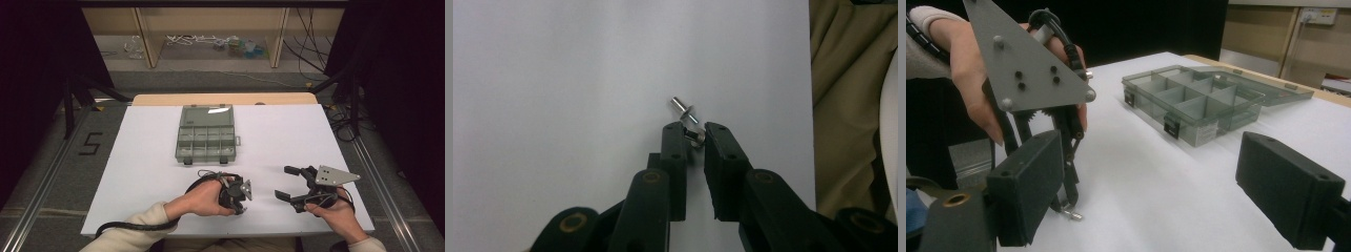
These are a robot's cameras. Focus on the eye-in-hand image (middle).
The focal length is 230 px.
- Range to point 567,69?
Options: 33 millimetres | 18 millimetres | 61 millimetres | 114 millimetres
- 114 millimetres
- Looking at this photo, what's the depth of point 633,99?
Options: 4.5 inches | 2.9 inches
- 4.5 inches
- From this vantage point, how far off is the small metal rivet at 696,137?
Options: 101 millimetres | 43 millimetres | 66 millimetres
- 101 millimetres
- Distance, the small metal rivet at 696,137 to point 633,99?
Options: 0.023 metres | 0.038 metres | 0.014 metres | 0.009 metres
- 0.038 metres
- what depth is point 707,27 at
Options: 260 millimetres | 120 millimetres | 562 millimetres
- 120 millimetres
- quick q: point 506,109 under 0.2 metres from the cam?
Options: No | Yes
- Yes
